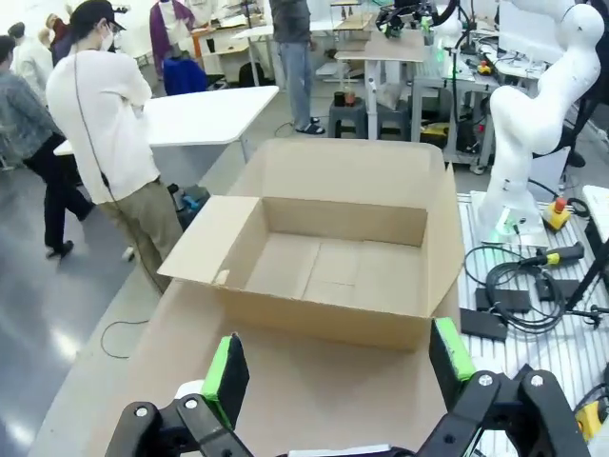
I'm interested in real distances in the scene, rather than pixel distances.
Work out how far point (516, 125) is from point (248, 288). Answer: 0.72 m
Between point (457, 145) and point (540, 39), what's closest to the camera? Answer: point (540, 39)
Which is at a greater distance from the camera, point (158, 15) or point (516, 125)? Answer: point (158, 15)
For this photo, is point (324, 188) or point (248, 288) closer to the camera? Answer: point (248, 288)
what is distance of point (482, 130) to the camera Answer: 2.24 m
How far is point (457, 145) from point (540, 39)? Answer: 1.07 m
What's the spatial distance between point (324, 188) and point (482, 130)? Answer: 1.95 m
